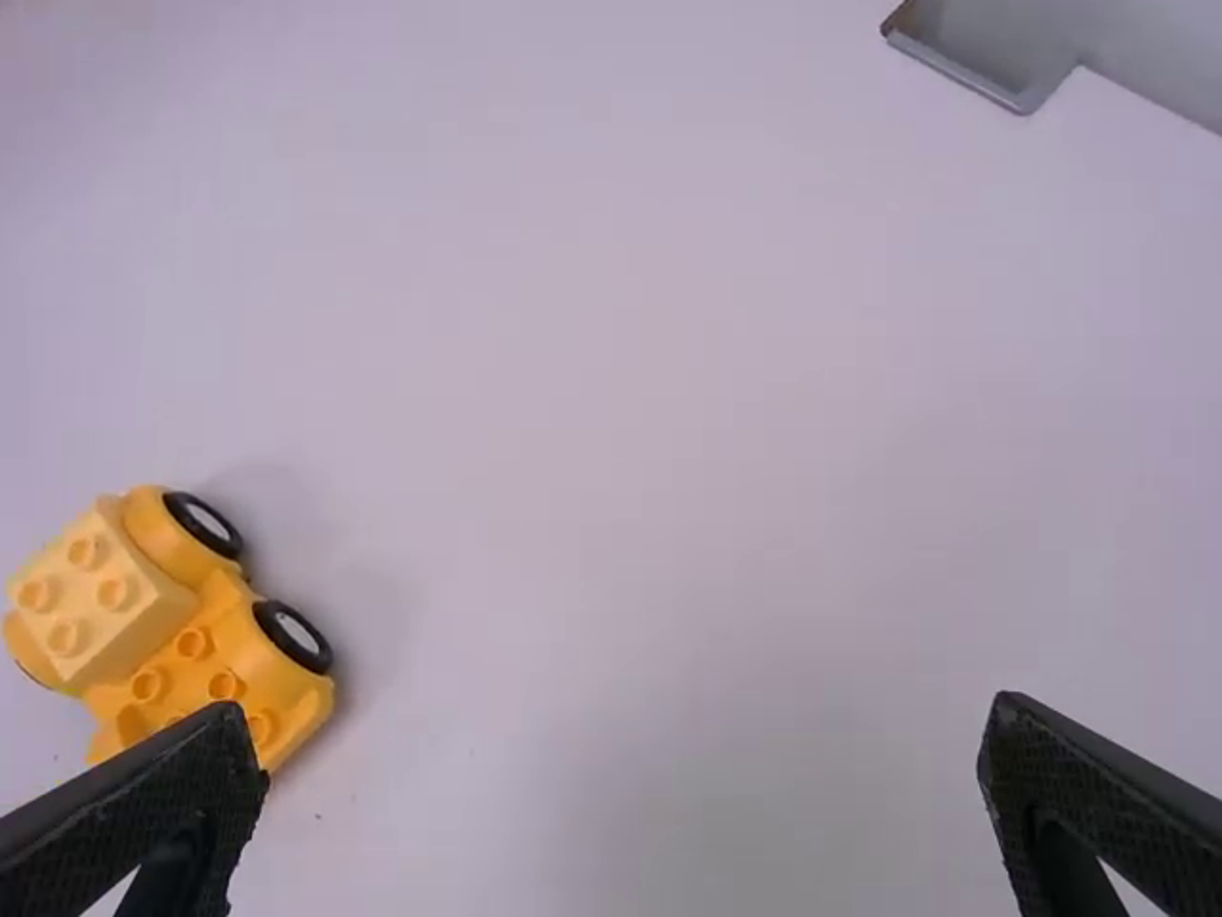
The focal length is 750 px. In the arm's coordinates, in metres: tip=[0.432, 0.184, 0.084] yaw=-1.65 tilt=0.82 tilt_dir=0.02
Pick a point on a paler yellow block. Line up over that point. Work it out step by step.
Paler yellow block: at (96, 598)
Spot straight below the gripper: (666, 745)
Offset right in the picture ≈ -0.145 m
Offset up in the picture ≈ 0.036 m
Picture right, in the arm's axes = (cos(yaw), sin(yaw)) = (cos(-1.65), sin(-1.65)) = (-0.079, -0.997)
Picture up, in the arm's axes = (-sin(yaw), cos(yaw)) = (0.997, -0.079)
Move = offset right × picture right + offset up × picture up = -0.145 × (-0.079, -0.997) + 0.036 × (0.997, -0.079) = (0.047, 0.142) m
Target = tip + move = (0.432, 0.184) + (0.047, 0.142) = (0.479, 0.326) m
Distance to move = √(0.047² + 0.142²) = 0.150 m
Lined up before moving (within 0.02 m)? 0.150 ≥ 0.02, so no
